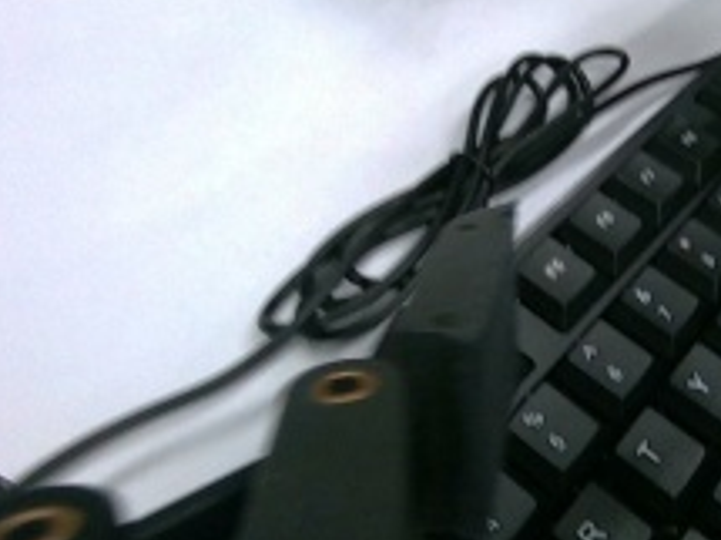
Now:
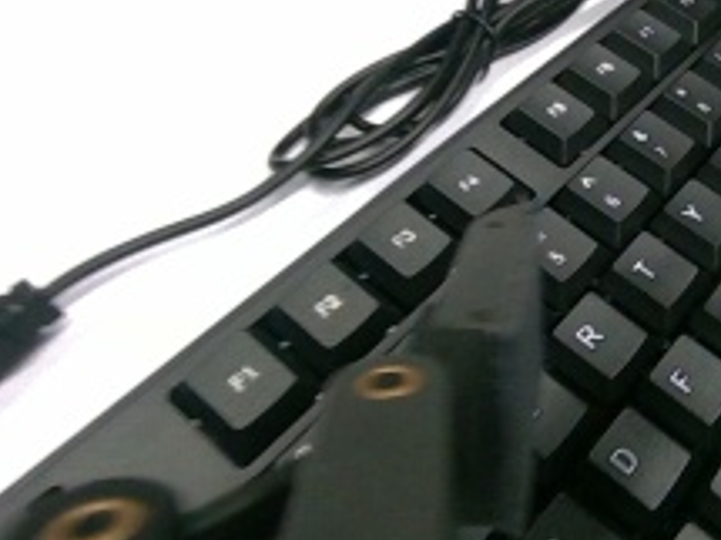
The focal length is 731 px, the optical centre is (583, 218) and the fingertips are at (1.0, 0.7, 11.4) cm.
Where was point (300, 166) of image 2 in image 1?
[293, 329]
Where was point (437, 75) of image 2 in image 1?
[436, 220]
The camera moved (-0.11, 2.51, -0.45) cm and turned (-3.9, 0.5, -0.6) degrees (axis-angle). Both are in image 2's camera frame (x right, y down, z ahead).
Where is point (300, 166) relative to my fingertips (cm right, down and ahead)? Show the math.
In image 1: (293, 329)
Lens distortion: small
With the camera's turn undone = (293, 329) rotated by (3.9, -0.5, 0.6) degrees = (287, 276)
Shift in y = 276 − 166 = 110 px
Pixels from centre = 276 − 218 = 58 px
Depth = (focal length × move down − pixels from centre × move ahead) ÷ shift = (731 × 2.51 − 58 × (-0.45)) ÷ 110 = (1834.81 − (-26.1)) ÷ 110 = 1860.91 ÷ 110 = 16.9 cm
Right of the camera = (x − centre x) × depth ÷ focal length = (300 − 583) × 16.9 ÷ 731 = -6.5 cm
Down from the camera = (y − centre y) × depth ÷ focal length = (166 − 218) × 16.9 ÷ 731 = -1.2 cm
From the fingertips = (right, down, depth) − fingertips = (-6.5, -1.2, 16.9) − (1.0, 0.7, 11.4) = (-7.5, -1.9, 5.5) cm
Would the fingertips close on that exact spot? no
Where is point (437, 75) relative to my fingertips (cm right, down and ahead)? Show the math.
In image 1: (436, 220)
Lens distortion: small
With the camera's turn undone = (436, 220) rotated by (3.9, -0.5, 0.6) degrees = (429, 169)
Shift in y = 169 − 75 = 94 px
Pixels from centre = 169 − 218 = -49 px
Depth = (focal length × move down − pixels from centre × move ahead) ÷ shift = (731 × 2.51 − (-49) × (-0.45)) ÷ 94 = (1834.81 − 22.05) ÷ 94 = 1812.76 ÷ 94 = 19.3 cm
Right of the camera = (x − centre x) × depth ÷ focal length = (437 − 583) × 19.3 ÷ 731 = -3.9 cm
Down from the camera = (y − centre y) × depth ÷ focal length = (75 − 218) × 19.3 ÷ 731 = -3.8 cm
From the fingertips = (right, down, depth) − fingertips = (-3.9, -3.8, 19.3) − (1.0, 0.7, 11.4) = (-4.9, -4.5, 7.9) cm
Would the fingertips close on that exact spot? no
